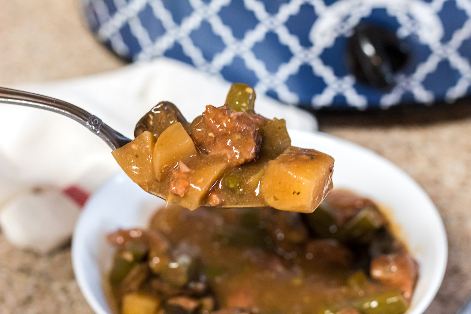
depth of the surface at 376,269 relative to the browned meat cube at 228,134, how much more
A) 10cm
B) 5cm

B

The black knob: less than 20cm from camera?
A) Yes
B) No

B

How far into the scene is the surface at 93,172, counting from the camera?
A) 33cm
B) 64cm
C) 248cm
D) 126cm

A

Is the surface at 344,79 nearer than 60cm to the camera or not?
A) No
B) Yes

B

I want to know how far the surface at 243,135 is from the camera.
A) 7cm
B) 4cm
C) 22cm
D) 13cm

C

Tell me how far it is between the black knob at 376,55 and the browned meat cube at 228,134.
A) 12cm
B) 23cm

A

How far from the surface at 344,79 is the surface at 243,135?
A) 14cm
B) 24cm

A

